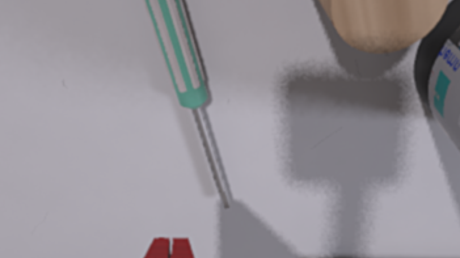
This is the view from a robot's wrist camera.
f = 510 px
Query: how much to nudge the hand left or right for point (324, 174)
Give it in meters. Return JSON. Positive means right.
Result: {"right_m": 0.060}
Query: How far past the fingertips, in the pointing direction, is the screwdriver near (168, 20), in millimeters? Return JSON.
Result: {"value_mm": 60}
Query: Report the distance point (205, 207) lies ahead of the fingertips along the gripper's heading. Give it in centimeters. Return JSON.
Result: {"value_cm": 7.3}
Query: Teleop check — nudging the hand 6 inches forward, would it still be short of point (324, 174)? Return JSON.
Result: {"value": false}
